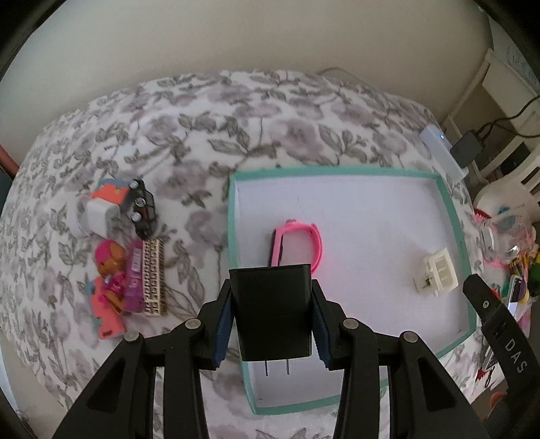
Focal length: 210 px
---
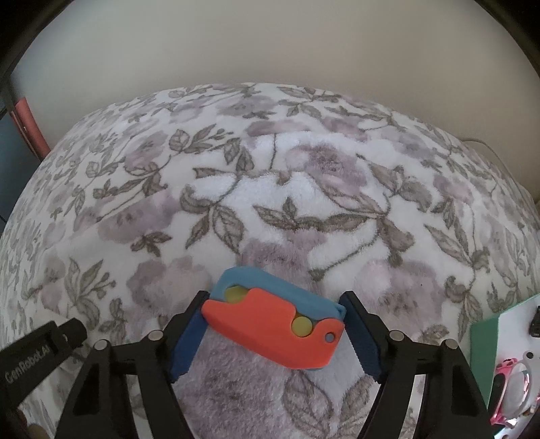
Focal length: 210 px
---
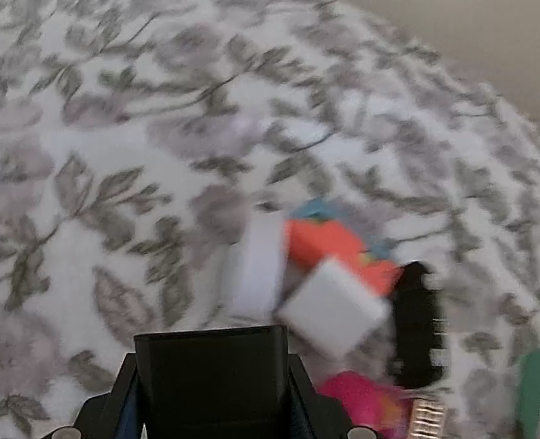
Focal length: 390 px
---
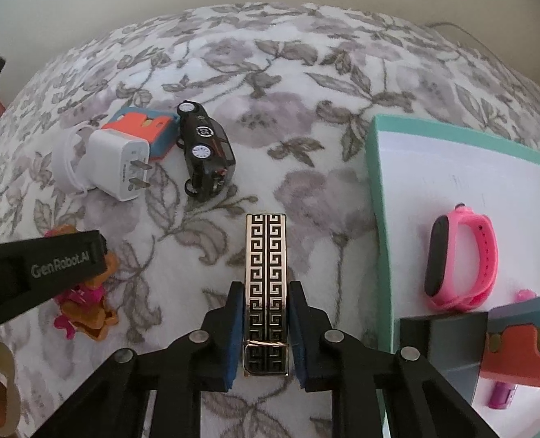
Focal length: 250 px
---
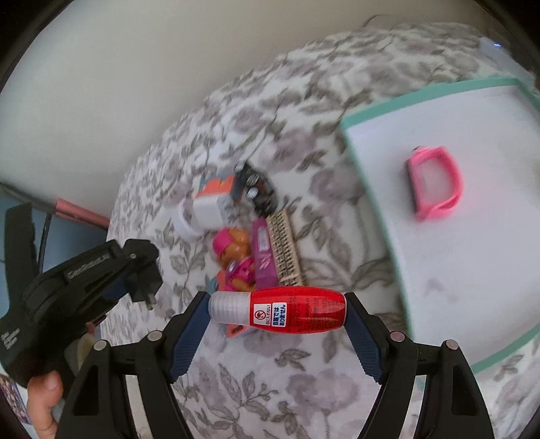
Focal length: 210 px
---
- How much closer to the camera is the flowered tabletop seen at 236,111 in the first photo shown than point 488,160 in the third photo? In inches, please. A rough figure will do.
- 2 inches.
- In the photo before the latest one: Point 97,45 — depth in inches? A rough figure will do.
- 13 inches.
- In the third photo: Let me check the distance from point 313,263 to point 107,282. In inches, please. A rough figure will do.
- 5 inches.
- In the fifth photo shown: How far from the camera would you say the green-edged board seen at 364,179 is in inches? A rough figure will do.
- 6 inches.
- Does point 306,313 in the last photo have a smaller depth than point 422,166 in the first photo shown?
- Yes.
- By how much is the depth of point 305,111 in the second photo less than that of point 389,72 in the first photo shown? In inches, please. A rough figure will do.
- 3 inches.
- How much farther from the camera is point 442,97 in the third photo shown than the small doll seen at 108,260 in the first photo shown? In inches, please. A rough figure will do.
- 7 inches.
